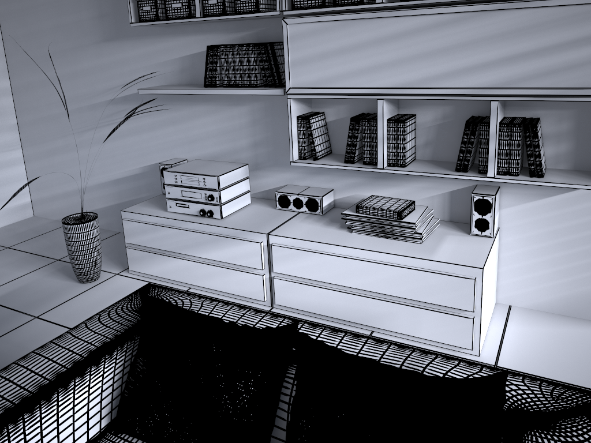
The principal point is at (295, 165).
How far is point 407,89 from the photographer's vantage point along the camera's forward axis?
8.22 ft

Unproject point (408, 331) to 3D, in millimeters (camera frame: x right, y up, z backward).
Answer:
(557, -822, -2512)

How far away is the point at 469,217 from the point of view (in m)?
2.82

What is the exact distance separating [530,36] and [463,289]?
116 cm

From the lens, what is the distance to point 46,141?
4.43 meters

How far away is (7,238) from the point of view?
4.22 m

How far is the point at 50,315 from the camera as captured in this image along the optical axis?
2.95 metres

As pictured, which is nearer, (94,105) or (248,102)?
(248,102)

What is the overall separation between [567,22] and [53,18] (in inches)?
143

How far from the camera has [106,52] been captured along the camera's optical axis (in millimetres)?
3841

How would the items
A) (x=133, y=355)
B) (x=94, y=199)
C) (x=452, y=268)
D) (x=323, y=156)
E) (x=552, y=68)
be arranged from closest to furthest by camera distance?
(x=133, y=355)
(x=552, y=68)
(x=452, y=268)
(x=323, y=156)
(x=94, y=199)

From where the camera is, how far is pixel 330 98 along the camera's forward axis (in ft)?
9.97

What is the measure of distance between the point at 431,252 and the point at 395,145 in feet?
1.93

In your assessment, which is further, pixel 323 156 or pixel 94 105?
pixel 94 105

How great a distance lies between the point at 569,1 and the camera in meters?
2.10

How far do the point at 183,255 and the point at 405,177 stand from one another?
1441mm

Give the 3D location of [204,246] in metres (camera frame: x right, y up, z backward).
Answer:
(-0.55, -0.48, -3.03)

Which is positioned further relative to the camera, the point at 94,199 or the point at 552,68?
the point at 94,199

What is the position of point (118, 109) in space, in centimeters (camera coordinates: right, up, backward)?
(-137, 43, -392)

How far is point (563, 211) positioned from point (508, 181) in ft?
1.40

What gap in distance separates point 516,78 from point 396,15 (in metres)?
0.63

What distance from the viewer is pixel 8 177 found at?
4.53 metres

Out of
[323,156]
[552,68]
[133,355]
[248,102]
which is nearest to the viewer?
[133,355]
